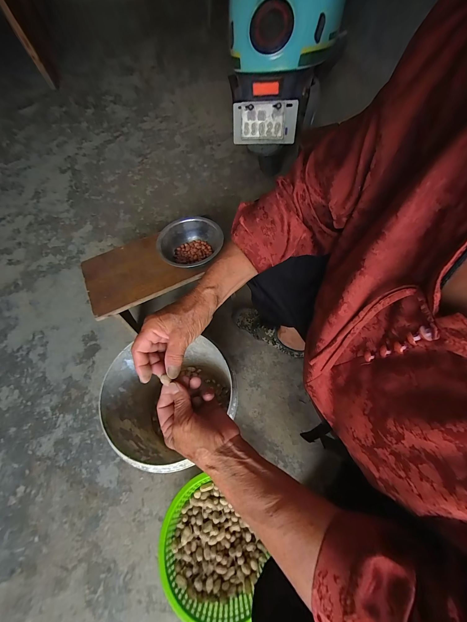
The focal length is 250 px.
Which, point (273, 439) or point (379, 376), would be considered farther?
point (273, 439)

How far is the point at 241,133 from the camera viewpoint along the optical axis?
854mm

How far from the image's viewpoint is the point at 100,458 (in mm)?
653

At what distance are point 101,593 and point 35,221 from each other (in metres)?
1.333

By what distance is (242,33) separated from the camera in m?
0.725

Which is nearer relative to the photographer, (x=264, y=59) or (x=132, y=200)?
(x=264, y=59)

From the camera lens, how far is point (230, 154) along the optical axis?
1282mm

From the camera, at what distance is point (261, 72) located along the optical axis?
759 millimetres

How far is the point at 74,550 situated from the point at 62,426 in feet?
0.941

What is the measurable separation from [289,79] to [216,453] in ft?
3.326

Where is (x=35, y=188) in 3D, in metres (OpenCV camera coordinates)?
(-1.008, -0.625, 1.252)

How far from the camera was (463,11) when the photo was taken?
0.527ft

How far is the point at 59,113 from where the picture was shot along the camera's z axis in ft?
5.599

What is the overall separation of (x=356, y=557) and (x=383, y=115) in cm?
37.0

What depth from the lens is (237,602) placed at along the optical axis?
0.476m

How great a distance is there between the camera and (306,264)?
1.344 feet

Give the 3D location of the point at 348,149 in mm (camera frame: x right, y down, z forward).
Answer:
(122, -171, 260)

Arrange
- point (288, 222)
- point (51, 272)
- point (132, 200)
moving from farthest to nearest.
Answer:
point (132, 200) > point (51, 272) > point (288, 222)

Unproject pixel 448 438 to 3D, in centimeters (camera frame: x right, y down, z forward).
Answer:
(14.8, 8.8, 16.9)

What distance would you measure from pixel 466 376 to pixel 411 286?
0.072m

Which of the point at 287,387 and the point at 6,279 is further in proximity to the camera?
the point at 6,279

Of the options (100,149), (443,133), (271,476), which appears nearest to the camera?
(443,133)

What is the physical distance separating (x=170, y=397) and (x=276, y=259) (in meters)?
0.243
